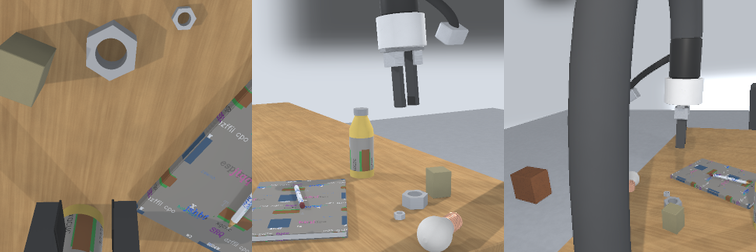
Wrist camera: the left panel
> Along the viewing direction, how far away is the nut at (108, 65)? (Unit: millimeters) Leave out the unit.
268
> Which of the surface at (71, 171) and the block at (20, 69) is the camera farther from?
surface at (71, 171)
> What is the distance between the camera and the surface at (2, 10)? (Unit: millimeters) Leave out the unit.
258
